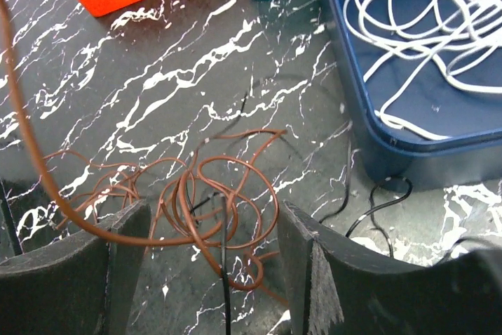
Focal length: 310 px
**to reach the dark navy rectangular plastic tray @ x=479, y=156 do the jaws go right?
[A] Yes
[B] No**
A

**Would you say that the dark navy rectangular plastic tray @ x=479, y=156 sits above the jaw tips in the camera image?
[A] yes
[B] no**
A

